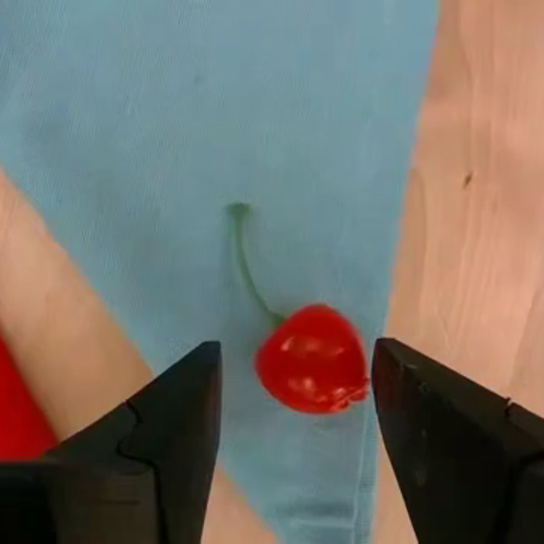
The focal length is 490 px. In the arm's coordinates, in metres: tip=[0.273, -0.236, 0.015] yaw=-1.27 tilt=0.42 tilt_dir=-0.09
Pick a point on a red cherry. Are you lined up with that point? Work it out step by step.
Red cherry: pixel (309, 361)
Spot straight below the gripper: (287, 362)
Offset right in the image ≈ 0.003 m
Offset up in the image ≈ 0.001 m
Image right, in the arm's axes = (cos(yaw), sin(yaw)) = (cos(-1.27), sin(-1.27)) = (0.296, -0.955)
Image up, in the arm's axes = (-sin(yaw), cos(yaw)) = (0.955, 0.296)
Move = offset right × image right + offset up × image up = 0.003 × (0.296, -0.955) + 0.001 × (0.955, 0.296) = (0.002, -0.003) m
New position = tip + move = (0.273, -0.236) + (0.002, -0.003) = (0.275, -0.239) m
Distance to move = √(0.002² + (-0.003)²) = 0.004 m
Lined up (within 0.02 m)? 0.004 < 0.02, so yes
